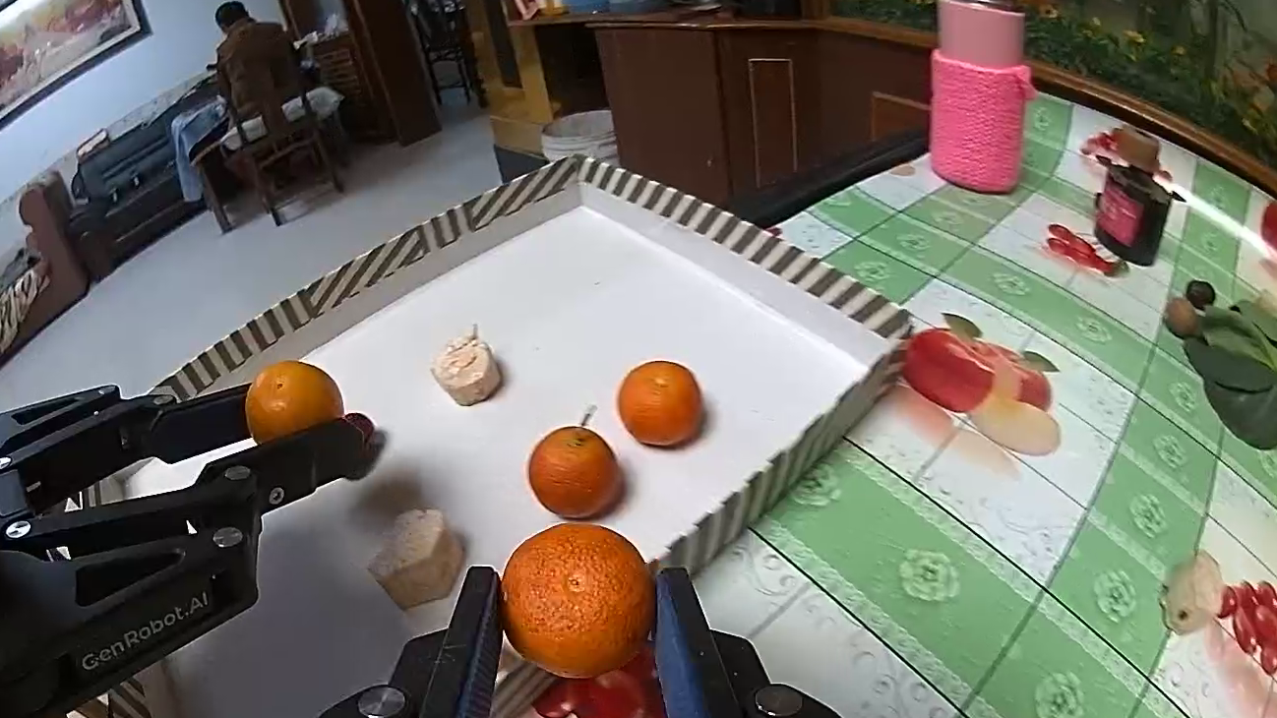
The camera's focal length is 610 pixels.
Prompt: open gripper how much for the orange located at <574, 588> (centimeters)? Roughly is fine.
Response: The real width of the orange located at <574, 588> is roughly 3 cm.

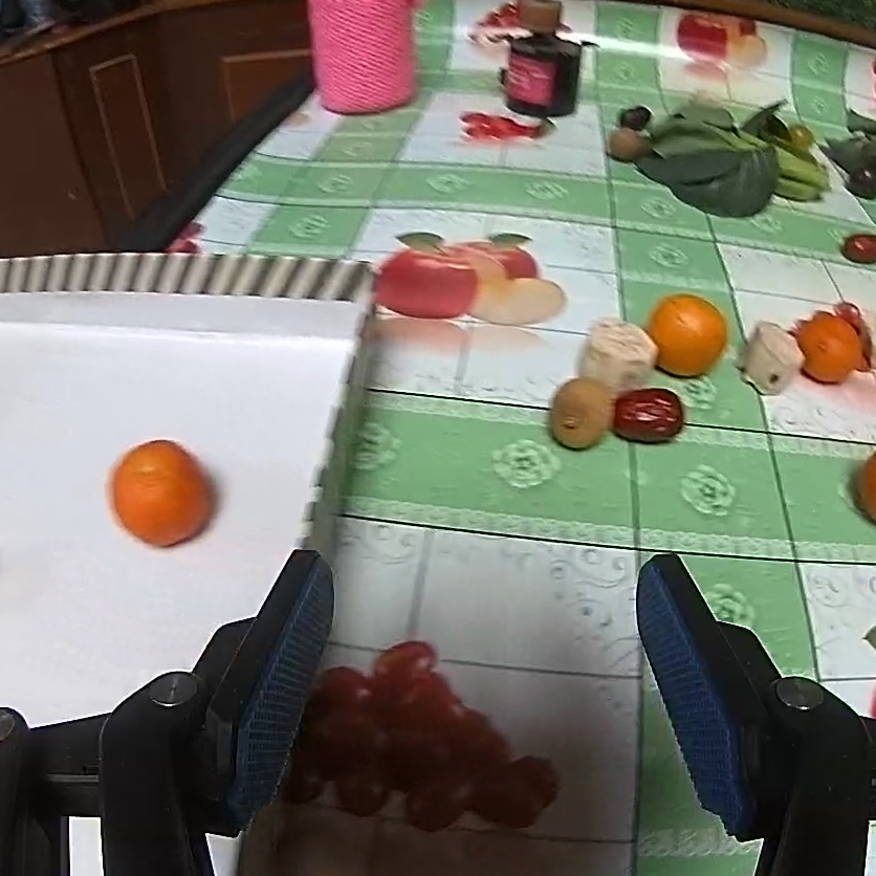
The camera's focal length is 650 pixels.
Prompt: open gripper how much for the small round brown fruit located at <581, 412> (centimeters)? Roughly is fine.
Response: The real width of the small round brown fruit located at <581, 412> is roughly 2 cm.

